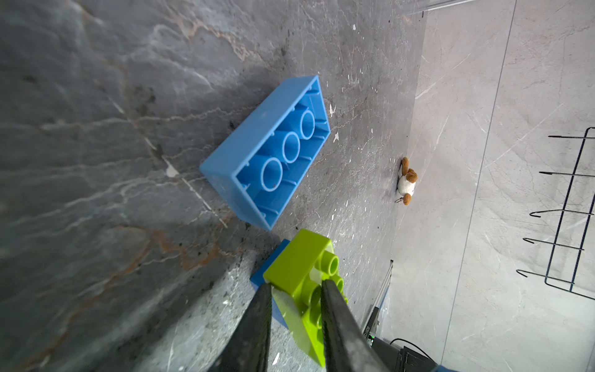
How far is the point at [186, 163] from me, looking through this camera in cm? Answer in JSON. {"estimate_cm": 7.7}
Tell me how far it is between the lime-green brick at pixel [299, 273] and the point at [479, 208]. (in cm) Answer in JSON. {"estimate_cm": 68.1}
